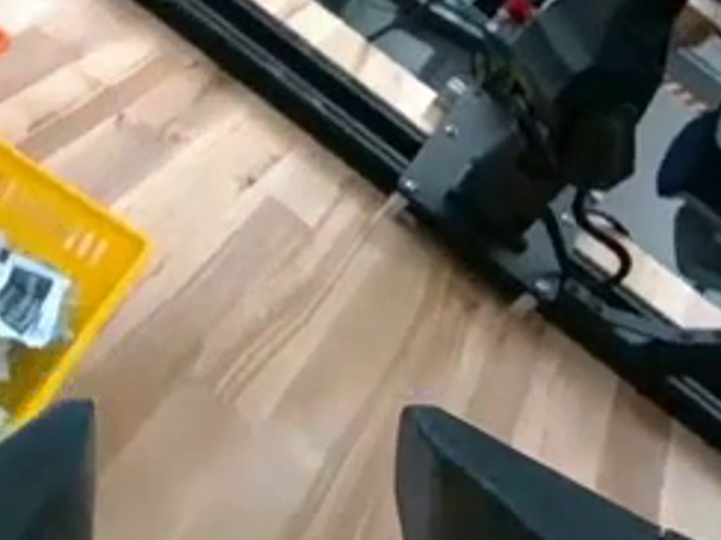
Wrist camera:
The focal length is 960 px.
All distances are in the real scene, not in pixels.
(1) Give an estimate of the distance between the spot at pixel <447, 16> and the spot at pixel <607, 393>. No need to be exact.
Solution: ~2288 millimetres
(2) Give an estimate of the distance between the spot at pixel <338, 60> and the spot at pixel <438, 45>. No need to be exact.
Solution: ~2086 millimetres
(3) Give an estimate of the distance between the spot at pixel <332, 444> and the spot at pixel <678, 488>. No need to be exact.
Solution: ~257 millimetres
